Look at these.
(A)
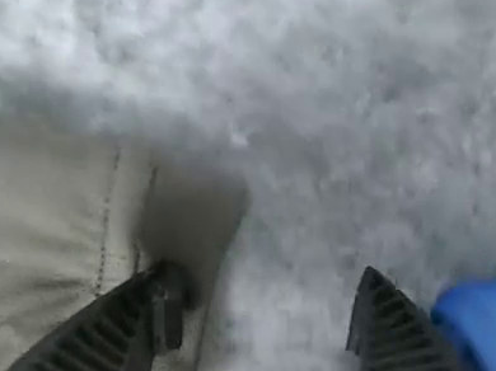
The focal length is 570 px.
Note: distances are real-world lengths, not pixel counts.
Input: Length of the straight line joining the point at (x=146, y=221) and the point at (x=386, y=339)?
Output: Around 5.2 cm
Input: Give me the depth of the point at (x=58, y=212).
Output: Around 11.5 cm
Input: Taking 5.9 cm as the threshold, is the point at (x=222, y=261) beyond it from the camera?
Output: Yep
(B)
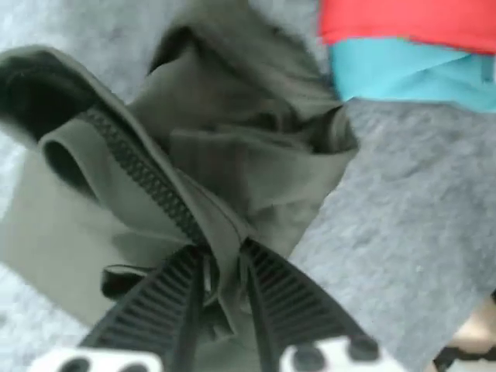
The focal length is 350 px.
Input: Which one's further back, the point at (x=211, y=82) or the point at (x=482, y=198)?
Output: The point at (x=482, y=198)
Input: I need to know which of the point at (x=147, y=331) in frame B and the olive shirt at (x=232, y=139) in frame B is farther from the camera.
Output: The olive shirt at (x=232, y=139) in frame B
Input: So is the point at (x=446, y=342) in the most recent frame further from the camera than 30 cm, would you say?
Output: Nope
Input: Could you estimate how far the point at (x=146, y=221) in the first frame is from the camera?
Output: Around 11.9 cm
